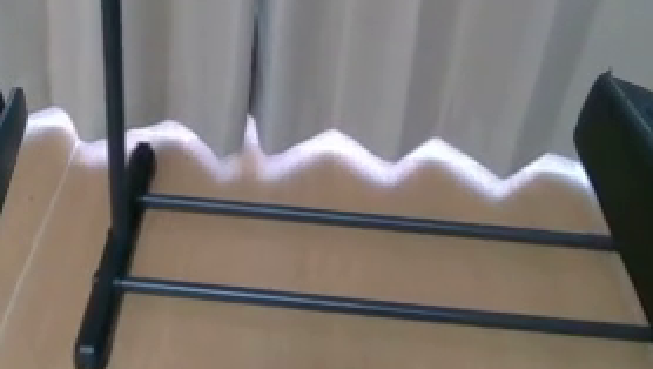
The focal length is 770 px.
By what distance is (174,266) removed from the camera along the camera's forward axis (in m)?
1.062

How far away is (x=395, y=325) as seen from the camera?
3.378 ft

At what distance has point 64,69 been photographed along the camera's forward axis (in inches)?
46.53

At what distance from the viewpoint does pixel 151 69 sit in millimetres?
1190

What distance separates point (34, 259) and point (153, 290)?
7.16 inches

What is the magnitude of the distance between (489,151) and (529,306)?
26.9 cm

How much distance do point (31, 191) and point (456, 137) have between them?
0.672 metres

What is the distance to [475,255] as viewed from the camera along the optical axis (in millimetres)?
1150

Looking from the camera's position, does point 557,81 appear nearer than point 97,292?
No

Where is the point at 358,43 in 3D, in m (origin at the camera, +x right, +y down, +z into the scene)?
(0.046, -0.212, 1.147)

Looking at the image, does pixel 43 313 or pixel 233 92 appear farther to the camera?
pixel 233 92

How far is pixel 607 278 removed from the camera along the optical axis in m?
1.142

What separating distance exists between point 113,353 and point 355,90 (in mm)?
537

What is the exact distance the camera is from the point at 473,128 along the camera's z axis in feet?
4.065

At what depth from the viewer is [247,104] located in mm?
1197

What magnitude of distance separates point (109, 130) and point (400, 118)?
46.3cm

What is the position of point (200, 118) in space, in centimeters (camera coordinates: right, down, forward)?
(-20.2, -10.8, 122.8)

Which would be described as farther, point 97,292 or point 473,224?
point 473,224

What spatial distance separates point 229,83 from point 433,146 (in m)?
0.356

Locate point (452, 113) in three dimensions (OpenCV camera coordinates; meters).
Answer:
(0.196, -0.114, 1.237)

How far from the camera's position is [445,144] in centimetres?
128.1
